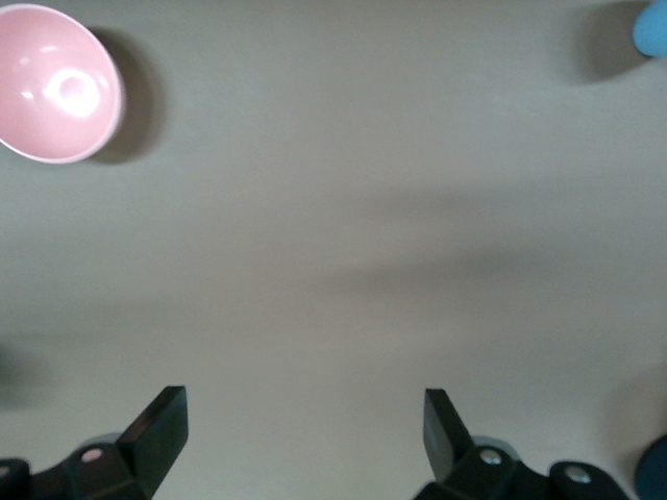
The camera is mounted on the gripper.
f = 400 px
(1) When you look at this picture and think about how far things are from the camera, which would you say is nearer, the spot at (x=82, y=450) or the spot at (x=344, y=266)?
Solution: spot at (x=82, y=450)
(2) Of the two, the pink bowl seen at (x=57, y=83) and the spot at (x=3, y=299), which is closest to the camera?
Solution: pink bowl seen at (x=57, y=83)
(3) Between the spot at (x=435, y=442) and the spot at (x=50, y=199), which is further from where the shot was taken?
Solution: spot at (x=50, y=199)
(4) I need the actual distance from the spot at (x=50, y=199) to the spot at (x=344, y=266), not the on-screen one. (in cm) Just the number.
Solution: 34.0
(5) I want to know how far the spot at (x=26, y=297) is from the camera. (in cm) Just the number.
Solution: 47.6
